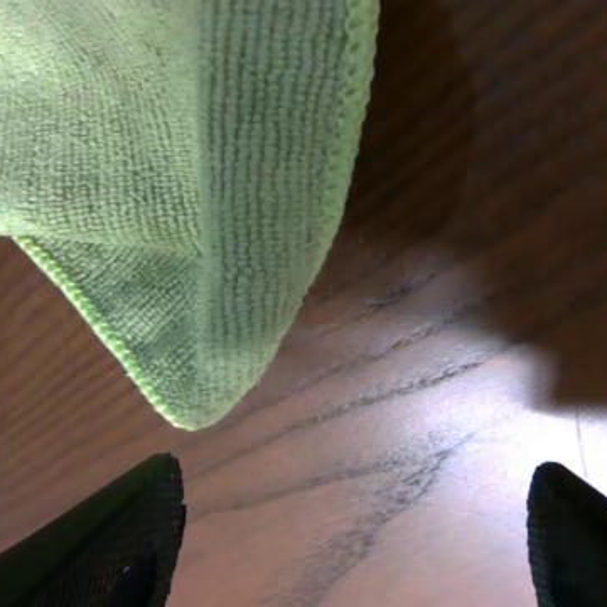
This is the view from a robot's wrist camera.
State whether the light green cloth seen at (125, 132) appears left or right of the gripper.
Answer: left
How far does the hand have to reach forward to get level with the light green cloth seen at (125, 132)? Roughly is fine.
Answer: approx. 5 centimeters
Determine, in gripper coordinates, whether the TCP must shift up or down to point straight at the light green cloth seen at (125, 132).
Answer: up
